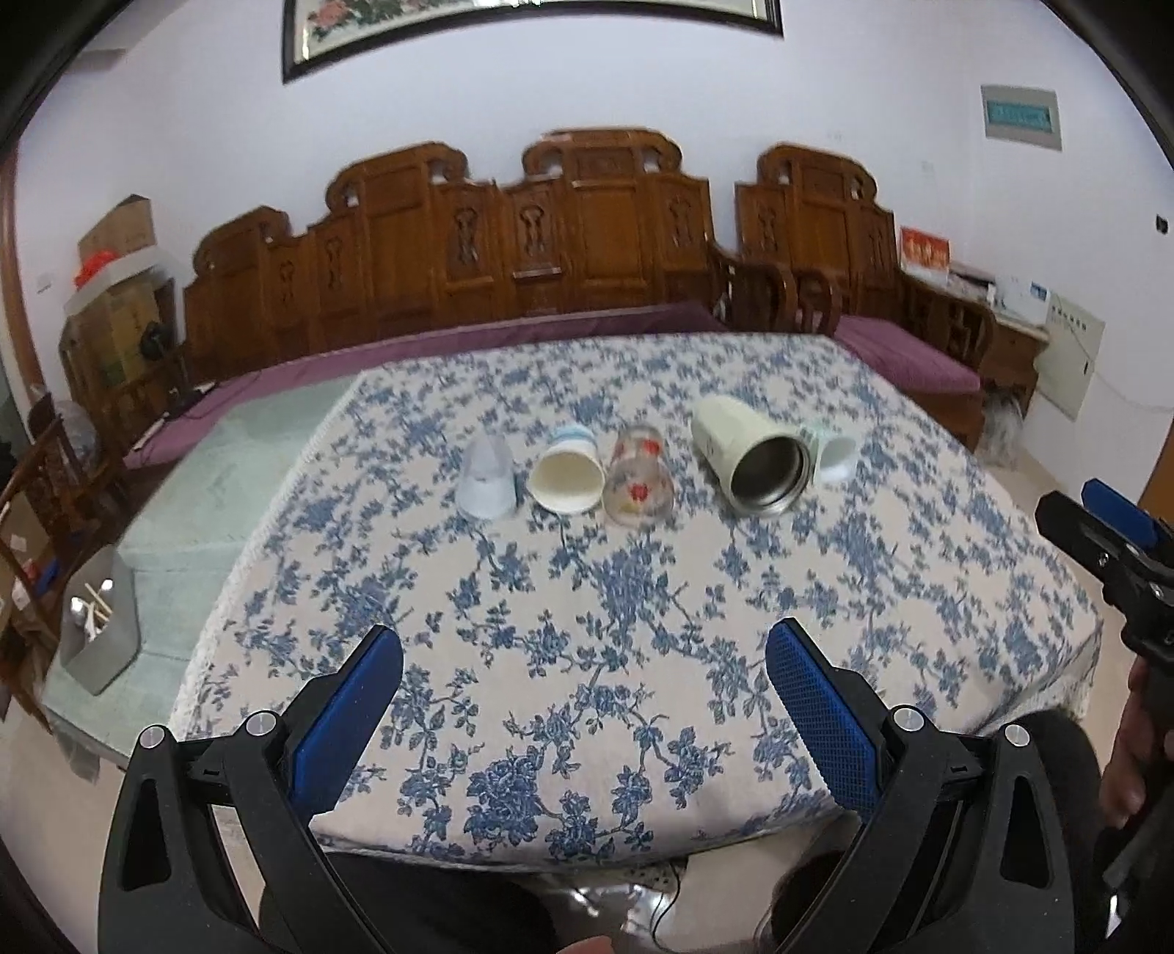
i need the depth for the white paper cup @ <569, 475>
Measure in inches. Roughly 16.7 inches.
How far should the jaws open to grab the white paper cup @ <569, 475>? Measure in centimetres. My estimate is 6.5 centimetres.
